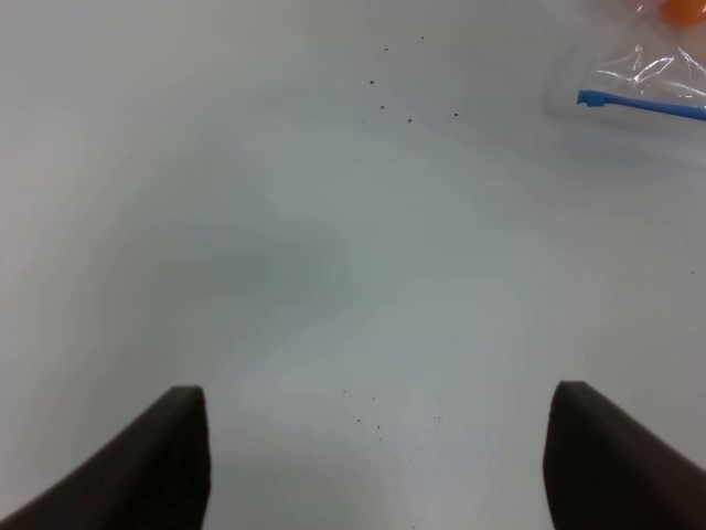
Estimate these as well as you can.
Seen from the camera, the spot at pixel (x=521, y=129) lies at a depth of forty-eight centimetres.
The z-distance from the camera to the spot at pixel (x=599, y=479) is ten centimetres.
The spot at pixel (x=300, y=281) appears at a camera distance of forty-two centimetres.
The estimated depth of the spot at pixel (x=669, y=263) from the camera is forty-one centimetres.
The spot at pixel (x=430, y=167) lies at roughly forty-six centimetres from the camera.
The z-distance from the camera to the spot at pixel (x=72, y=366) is thirty-nine centimetres.
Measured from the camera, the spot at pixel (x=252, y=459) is thirty-six centimetres away.
